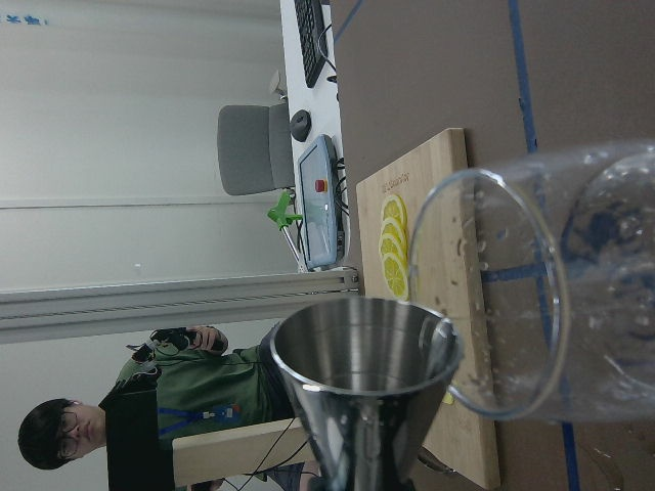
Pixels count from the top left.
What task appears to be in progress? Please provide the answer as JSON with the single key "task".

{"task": "preparing a drink using a metal cup and a clear glass"}

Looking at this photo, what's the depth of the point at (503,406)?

Looks like 0.165 meters.

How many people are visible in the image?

There is one person visible.

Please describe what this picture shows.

The picture, which appears rotated sideways, shows a metal cup close to the camera beside a clear glass, with lemon slices on a wooden cutting board on a brown table, and a person in a green top in the background.

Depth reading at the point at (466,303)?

About 0.225 meters.

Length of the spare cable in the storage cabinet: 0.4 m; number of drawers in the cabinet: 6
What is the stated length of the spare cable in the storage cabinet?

The stated length of the spare cable is 0.4 m.

